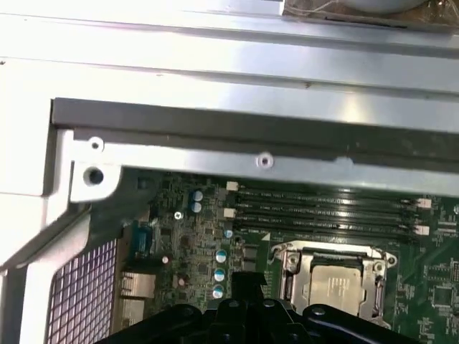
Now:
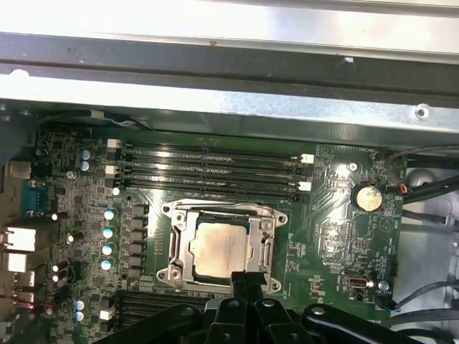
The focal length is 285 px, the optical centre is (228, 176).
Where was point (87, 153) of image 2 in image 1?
[199, 194]
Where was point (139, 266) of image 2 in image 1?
hidden
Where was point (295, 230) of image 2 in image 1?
[404, 271]
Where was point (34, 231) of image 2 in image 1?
[153, 277]
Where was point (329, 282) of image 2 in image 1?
[438, 324]
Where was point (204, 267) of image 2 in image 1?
hidden
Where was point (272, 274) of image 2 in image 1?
[383, 317]
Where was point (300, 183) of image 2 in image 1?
[418, 227]
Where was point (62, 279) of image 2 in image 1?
hidden
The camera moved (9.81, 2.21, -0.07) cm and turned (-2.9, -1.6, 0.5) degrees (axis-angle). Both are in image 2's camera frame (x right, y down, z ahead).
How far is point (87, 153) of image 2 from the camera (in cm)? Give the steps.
Match in image 1: (199, 194)
Lens distortion: small
Without the rotation = (199, 194) rotated by (2.9, 1.6, -0.5) degrees = (207, 180)
Disparity in x = 207 - 87 = 120 px
Pixels from centre = 207 - 228 = -21 px
Depth = (focal length * move right - pixels from centre * move ahead) / disparity = (285 * 9.81 - (-21) * (-0.07)) / 120 = (2795.85 - 1.47) / 120 = 2794.38 / 120 = 23.3 cm
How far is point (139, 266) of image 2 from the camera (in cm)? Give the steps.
Match in image 1: hidden, so can't triangulate
Depth by eye ≈ 23.9 cm
